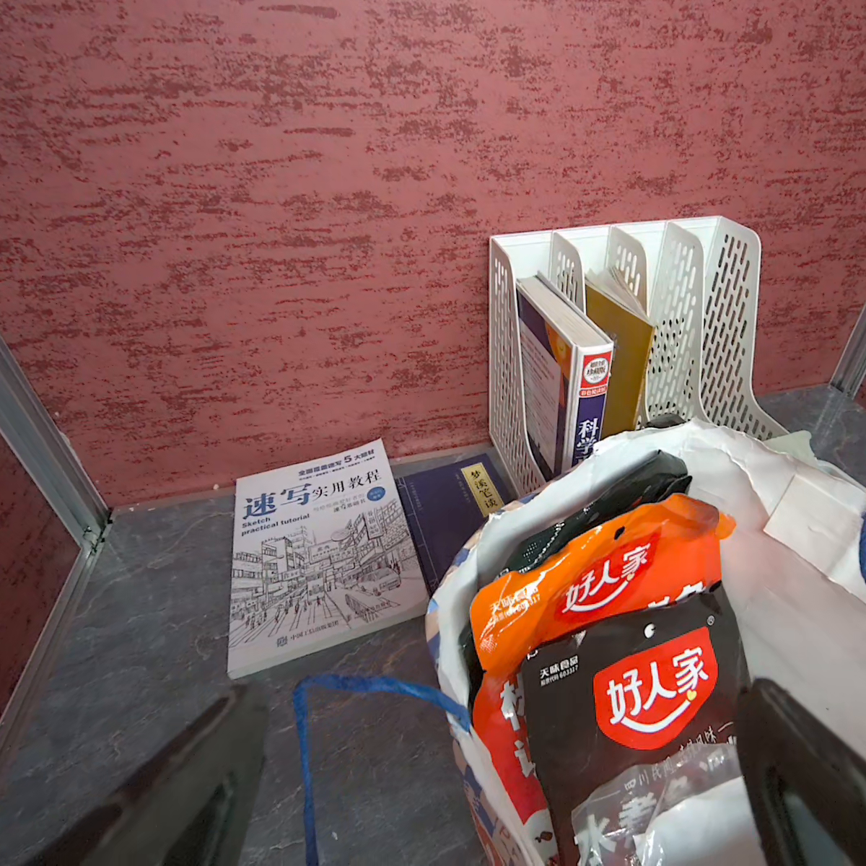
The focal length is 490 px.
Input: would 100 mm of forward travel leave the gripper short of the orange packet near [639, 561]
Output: Yep.
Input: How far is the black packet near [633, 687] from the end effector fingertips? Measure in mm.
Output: 234 mm.
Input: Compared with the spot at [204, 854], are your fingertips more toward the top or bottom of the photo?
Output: Top.
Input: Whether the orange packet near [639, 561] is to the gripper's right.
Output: Yep.
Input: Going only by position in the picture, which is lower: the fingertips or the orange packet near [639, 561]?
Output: The fingertips.
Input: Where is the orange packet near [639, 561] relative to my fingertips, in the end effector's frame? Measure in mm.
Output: 85 mm right, 116 mm down and 172 mm forward.
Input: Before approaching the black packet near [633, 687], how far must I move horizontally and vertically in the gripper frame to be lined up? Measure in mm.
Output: 80 mm right and 174 mm down.
